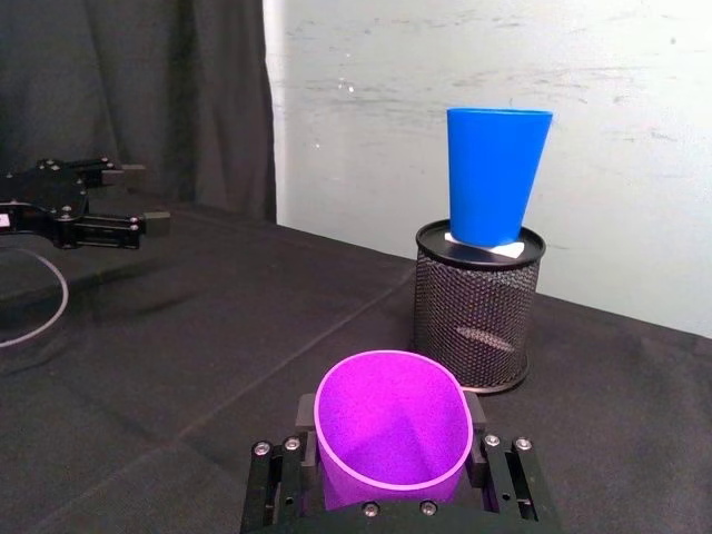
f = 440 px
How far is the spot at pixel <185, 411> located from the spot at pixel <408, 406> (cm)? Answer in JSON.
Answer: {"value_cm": 17.4}
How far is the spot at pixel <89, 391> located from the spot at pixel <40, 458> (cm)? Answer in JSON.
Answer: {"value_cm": 5.8}
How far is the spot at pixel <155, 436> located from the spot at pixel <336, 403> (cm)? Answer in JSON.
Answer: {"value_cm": 15.3}
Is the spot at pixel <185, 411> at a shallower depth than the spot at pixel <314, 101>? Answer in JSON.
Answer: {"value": true}
